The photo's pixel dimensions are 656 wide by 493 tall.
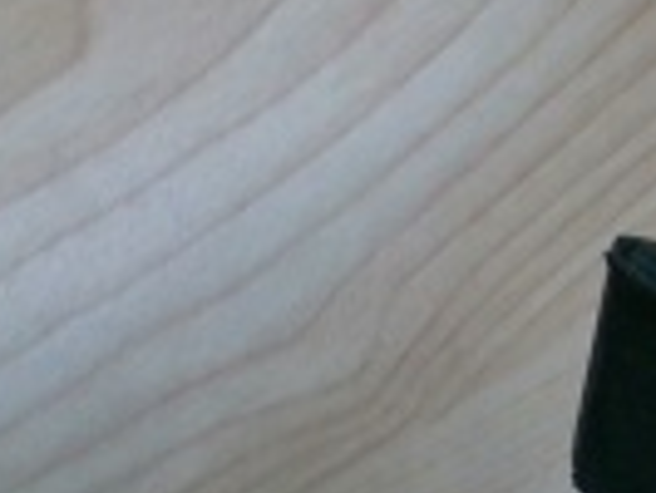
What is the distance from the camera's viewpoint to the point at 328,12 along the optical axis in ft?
0.564

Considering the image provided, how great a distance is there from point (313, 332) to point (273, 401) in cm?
1.1

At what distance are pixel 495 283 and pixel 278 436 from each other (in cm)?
3.8

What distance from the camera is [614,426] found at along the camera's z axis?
0.102m

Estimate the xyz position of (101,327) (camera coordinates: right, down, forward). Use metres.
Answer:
(-0.030, 0.011, 0.138)

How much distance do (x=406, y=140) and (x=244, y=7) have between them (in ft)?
0.109

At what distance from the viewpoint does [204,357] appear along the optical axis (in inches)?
5.47

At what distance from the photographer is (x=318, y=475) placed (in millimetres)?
134

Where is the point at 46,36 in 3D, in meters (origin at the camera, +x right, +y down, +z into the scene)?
(-0.043, -0.032, 0.160)

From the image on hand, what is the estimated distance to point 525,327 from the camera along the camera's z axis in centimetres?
15.1

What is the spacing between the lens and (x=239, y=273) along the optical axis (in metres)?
0.146

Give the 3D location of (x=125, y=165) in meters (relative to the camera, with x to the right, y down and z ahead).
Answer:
(-0.029, -0.012, 0.151)

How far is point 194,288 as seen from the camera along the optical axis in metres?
0.144

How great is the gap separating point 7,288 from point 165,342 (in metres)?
0.022

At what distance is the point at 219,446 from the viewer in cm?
13.3

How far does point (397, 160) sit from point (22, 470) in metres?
0.070

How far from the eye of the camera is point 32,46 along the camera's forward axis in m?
0.158
